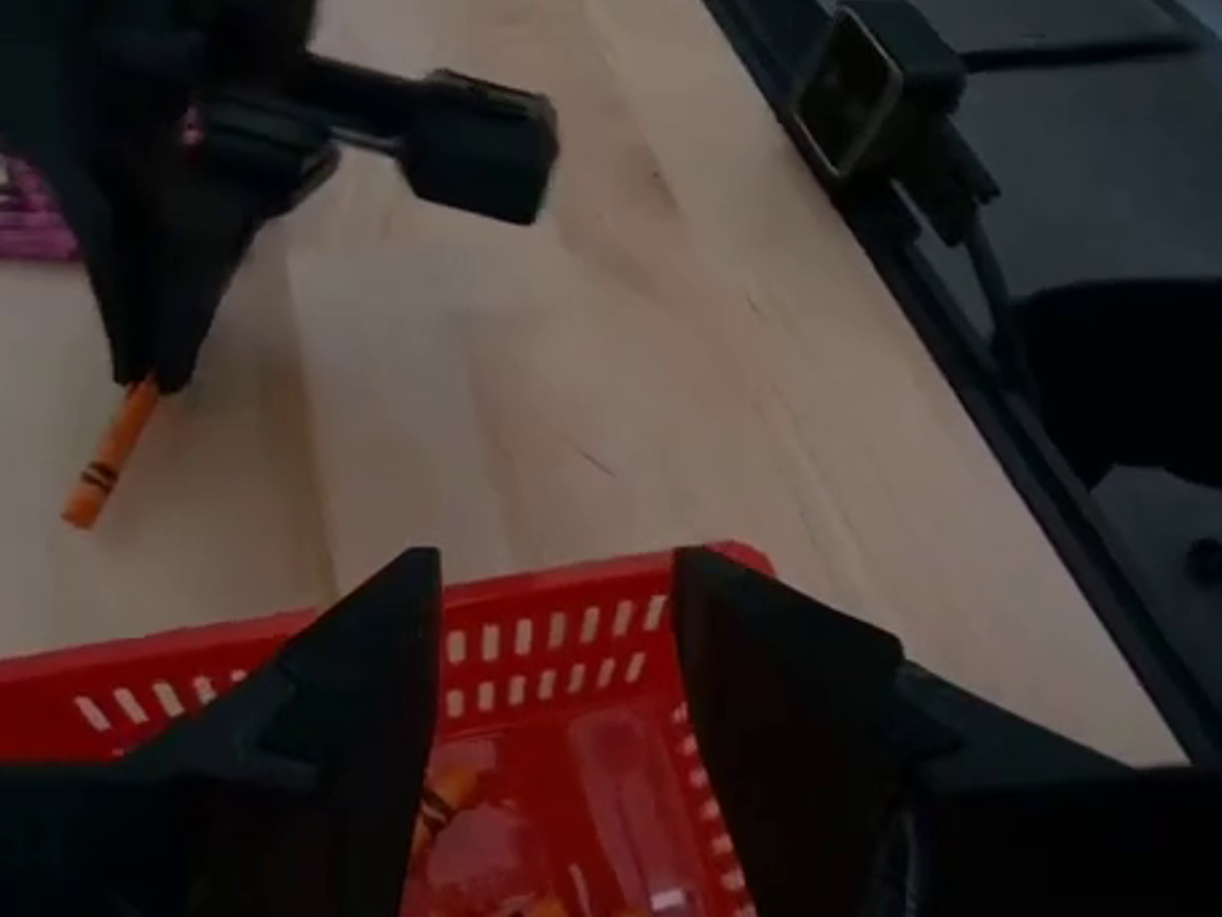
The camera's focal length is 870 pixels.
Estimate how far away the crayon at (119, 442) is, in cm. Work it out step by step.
Actual size ≈ 4.4 cm
Opposite edges: (72, 524), (154, 383)
Size in the image = √((154 − 72)² + (524 − 383)²) = 163 px
Distance = focal length × actual size ÷ size in the image = 870 × 4.4 ÷ 163 = 23.5 cm
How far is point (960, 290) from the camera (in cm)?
29.1
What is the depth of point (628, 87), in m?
0.348
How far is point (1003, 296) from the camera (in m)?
0.278
